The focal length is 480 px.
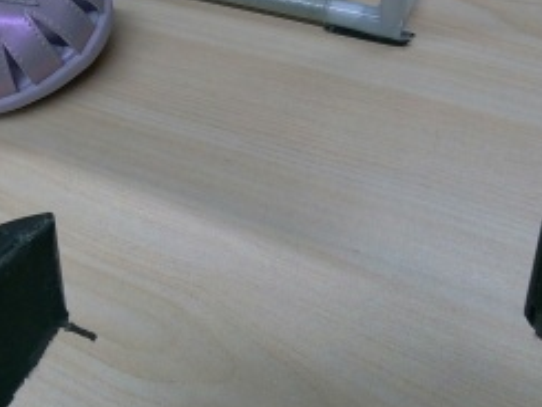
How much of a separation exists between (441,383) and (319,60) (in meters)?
0.139

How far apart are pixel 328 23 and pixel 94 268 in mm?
148

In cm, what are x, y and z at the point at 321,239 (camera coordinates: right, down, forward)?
(1.7, 1.3, 16.8)

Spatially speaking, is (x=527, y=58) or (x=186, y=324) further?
(x=527, y=58)

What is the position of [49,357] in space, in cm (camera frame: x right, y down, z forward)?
(-7.1, 4.9, 15.0)

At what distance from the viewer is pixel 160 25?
0.761ft

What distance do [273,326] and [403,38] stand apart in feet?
0.457

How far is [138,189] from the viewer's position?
7.19 inches

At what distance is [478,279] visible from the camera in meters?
0.158

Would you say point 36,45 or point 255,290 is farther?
point 36,45

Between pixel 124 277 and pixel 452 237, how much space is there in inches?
4.43

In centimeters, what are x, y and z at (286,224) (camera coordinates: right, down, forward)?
(0.5, 0.7, 17.1)

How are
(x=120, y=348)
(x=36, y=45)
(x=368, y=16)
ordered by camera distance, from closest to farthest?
(x=120, y=348), (x=36, y=45), (x=368, y=16)

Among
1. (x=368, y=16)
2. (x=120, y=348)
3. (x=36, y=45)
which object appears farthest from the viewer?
(x=368, y=16)

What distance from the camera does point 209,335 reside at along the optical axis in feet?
0.500

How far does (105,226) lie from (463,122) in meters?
0.143

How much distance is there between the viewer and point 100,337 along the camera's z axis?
6.04 inches

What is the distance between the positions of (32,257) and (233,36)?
6.80 inches

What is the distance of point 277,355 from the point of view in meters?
0.148

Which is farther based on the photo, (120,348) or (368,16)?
(368,16)

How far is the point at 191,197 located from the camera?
7.06 inches

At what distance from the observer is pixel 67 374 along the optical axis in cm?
14.7

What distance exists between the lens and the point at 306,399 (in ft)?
0.463
